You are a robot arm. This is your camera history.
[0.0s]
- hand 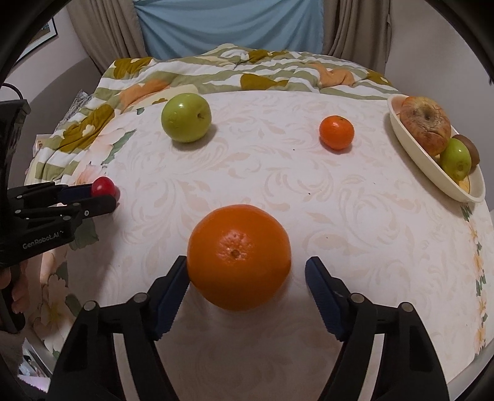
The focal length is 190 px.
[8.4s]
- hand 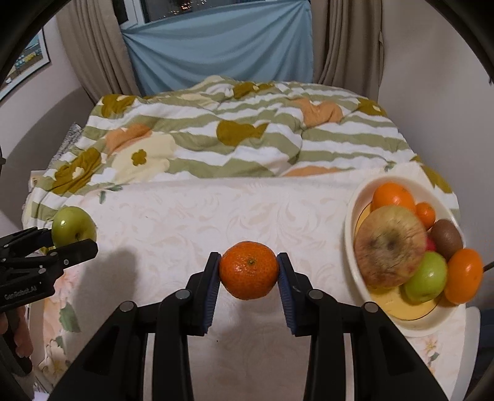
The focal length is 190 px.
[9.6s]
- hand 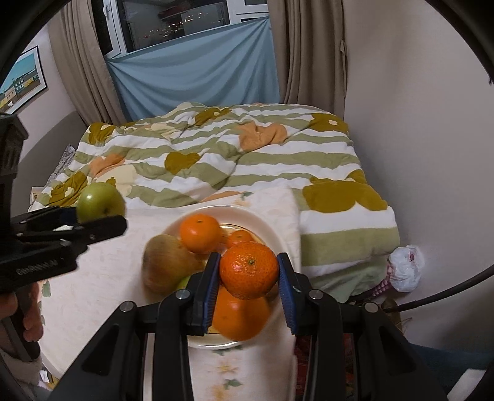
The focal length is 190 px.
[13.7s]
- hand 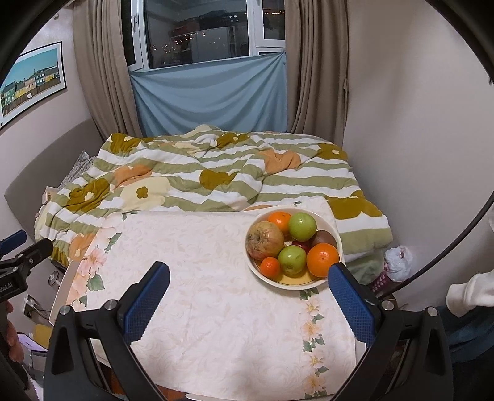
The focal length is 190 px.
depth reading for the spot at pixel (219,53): 1.081m
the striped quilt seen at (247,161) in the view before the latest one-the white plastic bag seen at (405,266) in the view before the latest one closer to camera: The white plastic bag
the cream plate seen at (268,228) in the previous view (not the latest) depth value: 0.250m
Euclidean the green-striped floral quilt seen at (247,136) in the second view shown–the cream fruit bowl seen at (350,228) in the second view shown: 0.492m
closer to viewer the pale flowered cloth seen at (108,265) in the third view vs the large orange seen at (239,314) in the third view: The large orange
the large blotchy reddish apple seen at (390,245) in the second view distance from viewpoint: 0.117m
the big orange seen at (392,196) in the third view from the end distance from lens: 0.157m
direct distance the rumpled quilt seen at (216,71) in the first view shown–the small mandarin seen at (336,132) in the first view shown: 0.743m
